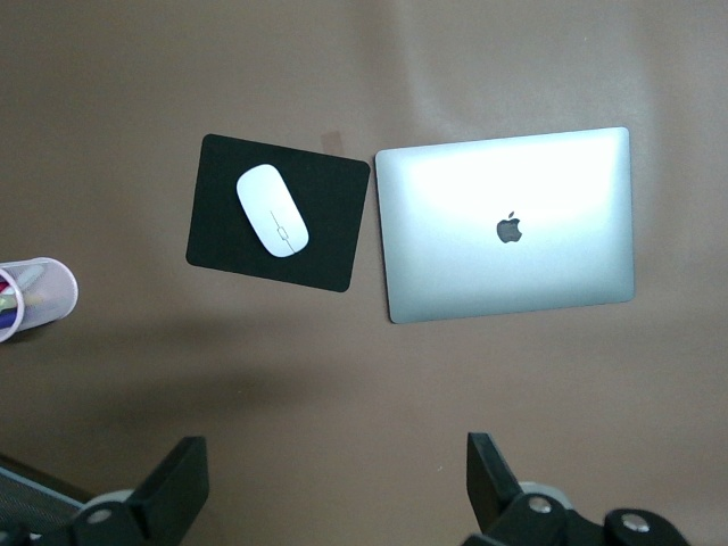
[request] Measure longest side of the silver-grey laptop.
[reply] 30.1 cm
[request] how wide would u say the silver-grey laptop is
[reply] 20.8 cm
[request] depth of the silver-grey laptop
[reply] 53.2 cm
